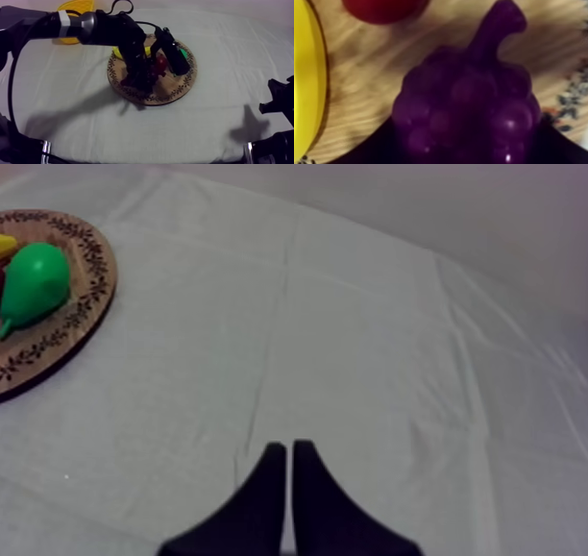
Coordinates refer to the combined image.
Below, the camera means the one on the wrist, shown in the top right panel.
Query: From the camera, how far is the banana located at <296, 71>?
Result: Roughly 15.3cm from the viewpoint.
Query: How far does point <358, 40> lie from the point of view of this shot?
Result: It's about 17.7cm away.
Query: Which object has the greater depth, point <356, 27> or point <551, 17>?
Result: Point <356, 27>.
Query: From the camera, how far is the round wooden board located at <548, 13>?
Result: Maybe 14.3cm.
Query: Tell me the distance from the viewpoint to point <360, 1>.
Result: Its depth is about 13.0cm.
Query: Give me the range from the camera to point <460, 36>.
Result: About 16.3cm.
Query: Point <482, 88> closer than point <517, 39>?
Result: Yes
